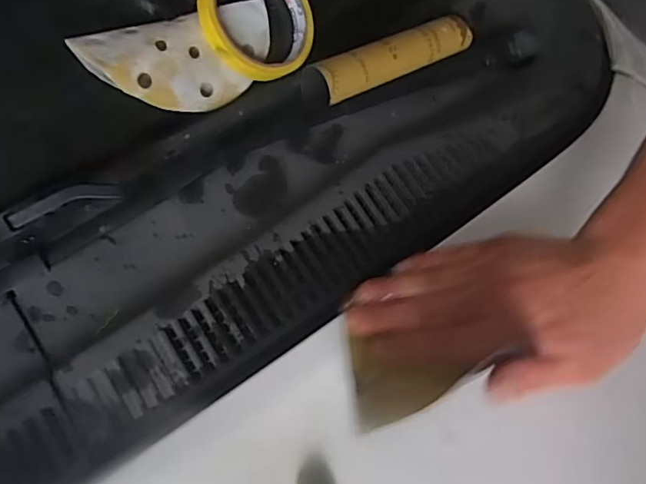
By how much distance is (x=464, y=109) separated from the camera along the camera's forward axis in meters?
0.465

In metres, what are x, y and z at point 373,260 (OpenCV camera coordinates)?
(0.035, 0.013, 0.392)

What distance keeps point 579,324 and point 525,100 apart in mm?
227

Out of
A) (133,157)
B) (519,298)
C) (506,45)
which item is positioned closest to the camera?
(519,298)

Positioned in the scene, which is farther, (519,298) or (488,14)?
(488,14)

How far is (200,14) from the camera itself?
0.381m

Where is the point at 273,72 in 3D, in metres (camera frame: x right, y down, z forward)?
(-0.037, -0.125, 0.406)

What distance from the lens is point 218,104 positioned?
39.9cm

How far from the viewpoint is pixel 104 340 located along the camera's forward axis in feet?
1.090

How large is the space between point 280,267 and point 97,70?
0.173m

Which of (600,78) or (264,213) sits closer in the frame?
(264,213)

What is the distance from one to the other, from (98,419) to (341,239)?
0.627ft

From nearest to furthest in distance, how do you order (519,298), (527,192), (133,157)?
(519,298)
(133,157)
(527,192)

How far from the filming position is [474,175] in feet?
1.421

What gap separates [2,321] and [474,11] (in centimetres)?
45.3

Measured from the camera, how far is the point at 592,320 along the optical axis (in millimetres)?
332

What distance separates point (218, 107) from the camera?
39.9 cm

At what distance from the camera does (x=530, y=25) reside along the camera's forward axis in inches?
20.67

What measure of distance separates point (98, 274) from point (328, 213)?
16.0 centimetres

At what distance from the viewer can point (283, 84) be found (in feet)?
1.372

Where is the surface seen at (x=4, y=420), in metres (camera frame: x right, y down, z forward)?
(-0.181, 0.102, 0.311)

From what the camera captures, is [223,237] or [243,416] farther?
[223,237]

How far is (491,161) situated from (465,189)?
0.038m
